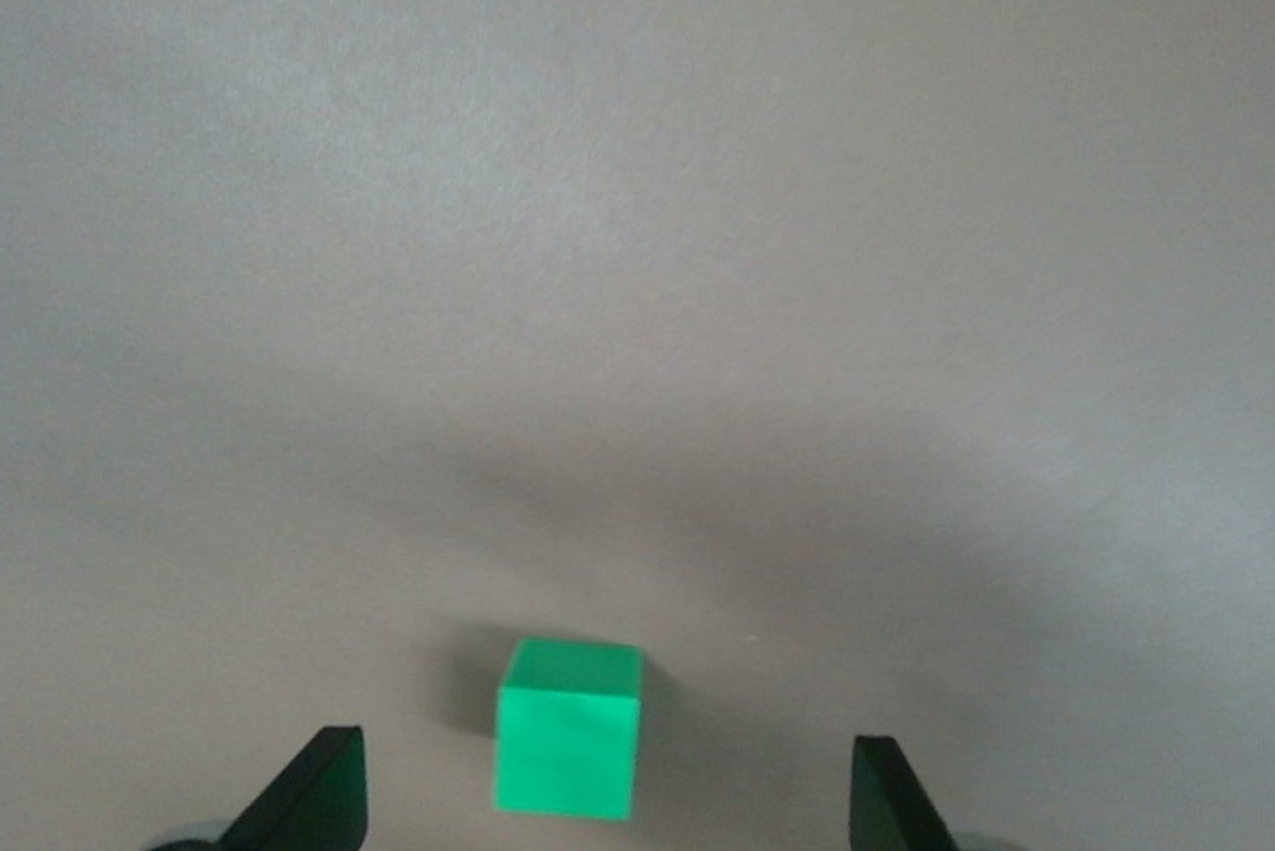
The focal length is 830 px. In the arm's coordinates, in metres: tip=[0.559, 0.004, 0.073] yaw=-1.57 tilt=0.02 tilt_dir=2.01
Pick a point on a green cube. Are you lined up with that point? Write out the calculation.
Green cube: pixel (572, 694)
Going straight down, the gripper lands at: (621, 719)
Error right in the picture ≈ -0.012 m
Error up in the picture ≈ 0.006 m
Picture right, in the arm's axes = (cos(yaw), sin(yaw)) = (cos(-1.57), sin(-1.57)) = (0.001, -1.000)
Picture up, in the arm's axes = (-sin(yaw), cos(yaw)) = (1.000, 0.001)
Move = error right × picture right + error up × picture up = -0.012 × (0.001, -1.000) + 0.006 × (1.000, 0.001) = (0.006, 0.012) m
Target = tip + move = (0.559, 0.004) + (0.006, 0.012) = (0.565, 0.016) m
Distance to move = √(0.006² + 0.012²) = 0.013 m
Lined up (within 0.02 m)? 0.013 < 0.02, so yes
